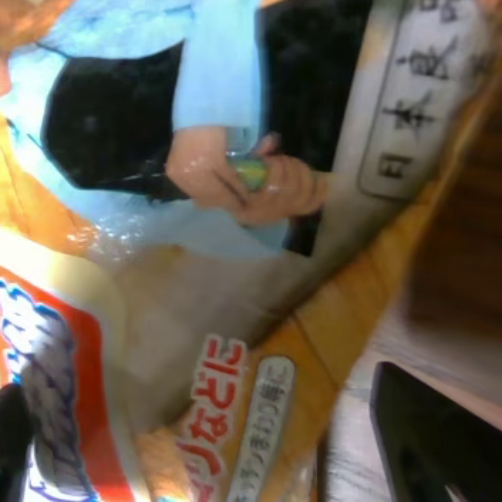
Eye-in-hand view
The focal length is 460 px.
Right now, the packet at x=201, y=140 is 5.6 cm from the gripper tips.
